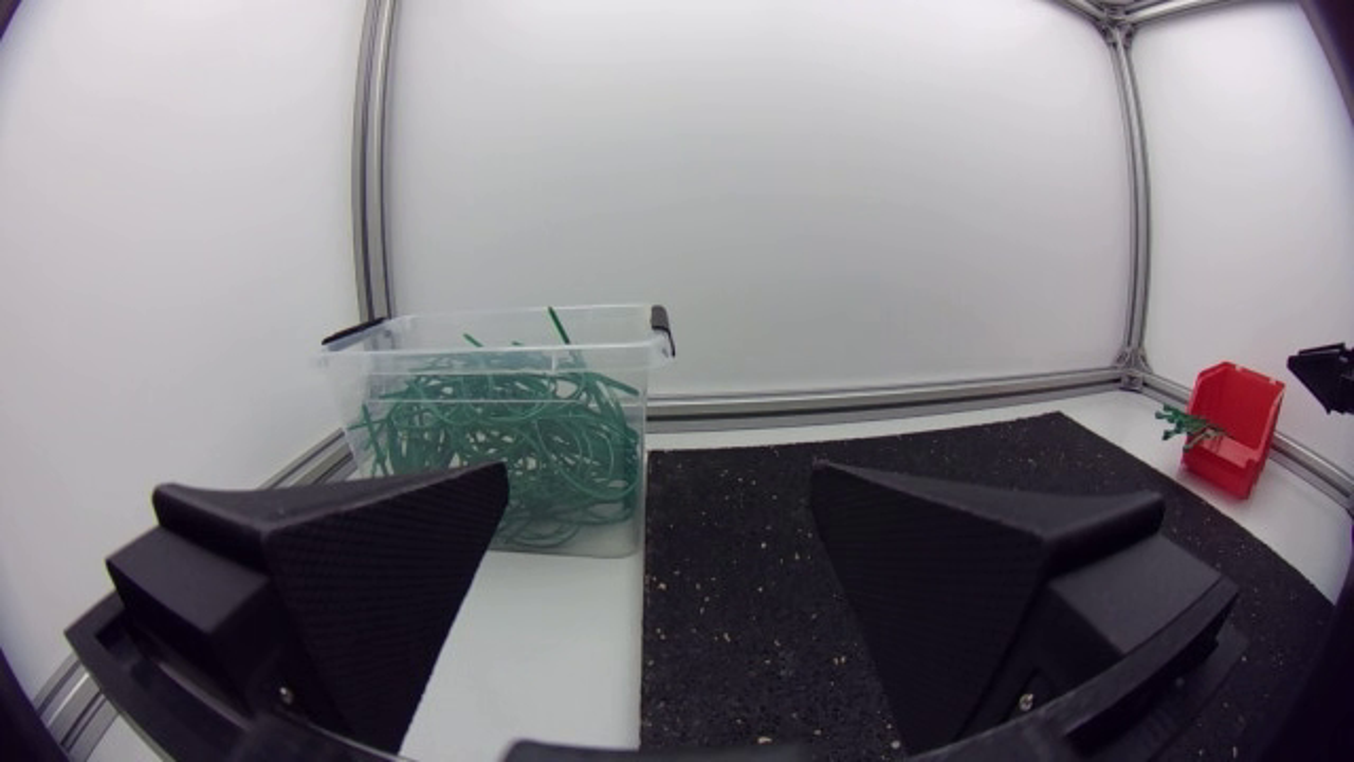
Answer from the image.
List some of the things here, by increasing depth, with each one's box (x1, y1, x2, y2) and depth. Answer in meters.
- black speckled mat: [641, 415, 1331, 760], 0.249 m
- clear plastic bin: [322, 305, 675, 557], 0.306 m

